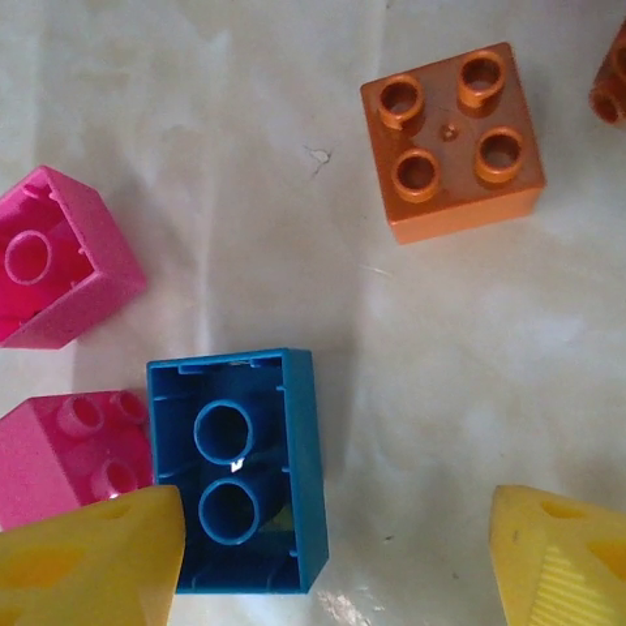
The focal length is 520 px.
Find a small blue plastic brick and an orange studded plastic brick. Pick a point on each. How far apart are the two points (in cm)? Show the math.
Small blue plastic brick: at (234, 416), depth: about 11.6 cm
Orange studded plastic brick: at (451, 131), depth: about 10.2 cm
Difference across the image: about 7.5 cm
Depth difference = 11.6 - 10.2 = 1.4 cm
Distance = sqrt(difference across the image^2 + depth difference^2) = sqrt(7.5^2 + 1.4^2) = 7.6 cm
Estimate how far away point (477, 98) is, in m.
0.097
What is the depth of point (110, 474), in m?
0.109
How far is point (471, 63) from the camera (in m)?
0.099
